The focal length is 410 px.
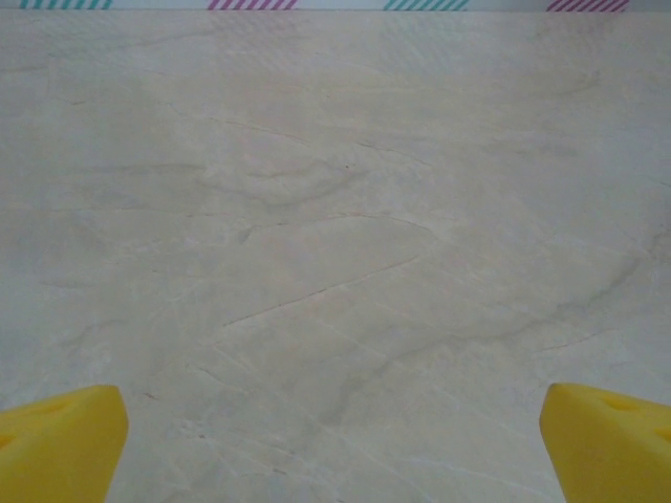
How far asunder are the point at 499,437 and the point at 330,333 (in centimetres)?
7.9

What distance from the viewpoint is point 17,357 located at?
172 millimetres

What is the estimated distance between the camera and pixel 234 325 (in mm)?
185

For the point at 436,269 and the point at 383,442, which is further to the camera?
the point at 436,269

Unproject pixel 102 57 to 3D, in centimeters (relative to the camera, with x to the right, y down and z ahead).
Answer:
(-18.4, -15.8, 32.9)

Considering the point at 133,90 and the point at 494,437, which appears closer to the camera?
the point at 494,437

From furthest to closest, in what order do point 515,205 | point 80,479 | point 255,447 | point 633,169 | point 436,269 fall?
point 633,169, point 515,205, point 436,269, point 255,447, point 80,479

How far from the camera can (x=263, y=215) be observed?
0.227 metres

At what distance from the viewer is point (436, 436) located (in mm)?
158

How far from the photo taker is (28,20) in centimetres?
36.6

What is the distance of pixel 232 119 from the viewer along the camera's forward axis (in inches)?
11.07

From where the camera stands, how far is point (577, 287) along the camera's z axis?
0.203 metres

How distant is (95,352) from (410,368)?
134mm

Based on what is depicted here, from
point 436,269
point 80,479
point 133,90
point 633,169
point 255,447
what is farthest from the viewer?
point 133,90

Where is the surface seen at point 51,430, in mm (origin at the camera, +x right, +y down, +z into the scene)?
(-51, 32, 74)

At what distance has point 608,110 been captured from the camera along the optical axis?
304 mm

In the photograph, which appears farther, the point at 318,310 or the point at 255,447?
the point at 318,310

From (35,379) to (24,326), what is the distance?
29mm

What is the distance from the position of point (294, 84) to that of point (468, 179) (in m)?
0.152

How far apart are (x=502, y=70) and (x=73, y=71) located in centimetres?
34.1

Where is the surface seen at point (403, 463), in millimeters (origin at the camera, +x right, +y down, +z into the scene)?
(27, 78, 152)

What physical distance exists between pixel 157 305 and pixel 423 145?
18.8 centimetres

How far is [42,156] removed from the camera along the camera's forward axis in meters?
0.252
